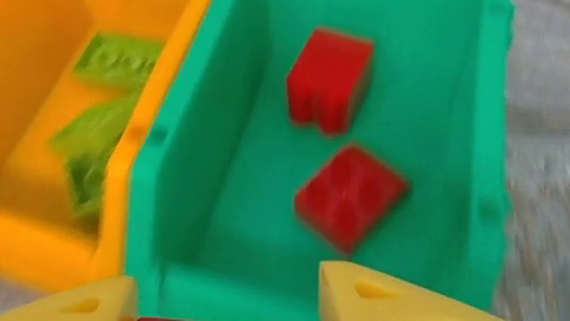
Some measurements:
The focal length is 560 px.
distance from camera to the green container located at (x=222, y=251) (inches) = 10
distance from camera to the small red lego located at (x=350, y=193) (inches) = 10
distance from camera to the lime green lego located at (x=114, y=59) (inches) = 13
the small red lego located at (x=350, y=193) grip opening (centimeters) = 4
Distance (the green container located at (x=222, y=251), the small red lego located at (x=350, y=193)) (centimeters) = 6
